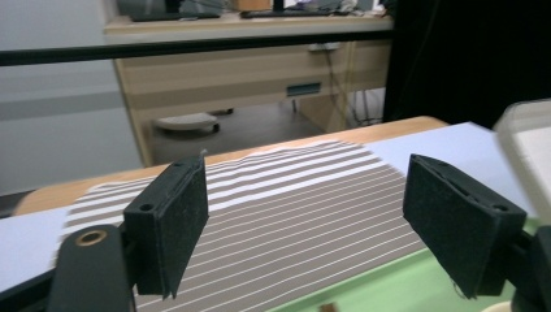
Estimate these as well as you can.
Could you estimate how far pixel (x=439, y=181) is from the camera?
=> 8.2 cm.
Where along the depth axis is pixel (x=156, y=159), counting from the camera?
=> 162.7 cm.
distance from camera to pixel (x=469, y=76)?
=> 129.4 cm.
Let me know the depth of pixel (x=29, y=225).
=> 33.2 cm.
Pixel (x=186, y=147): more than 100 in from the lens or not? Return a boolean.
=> False
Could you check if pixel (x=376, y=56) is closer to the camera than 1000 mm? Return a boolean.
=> False
